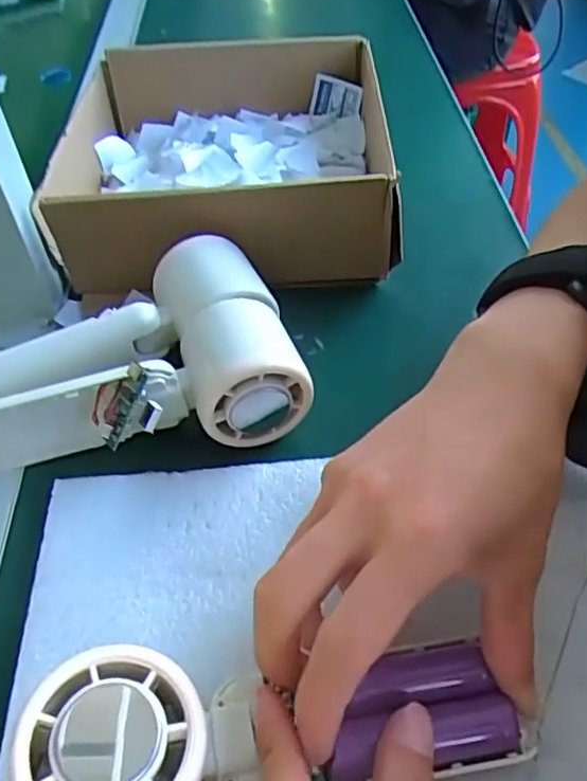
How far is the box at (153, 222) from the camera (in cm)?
46.8
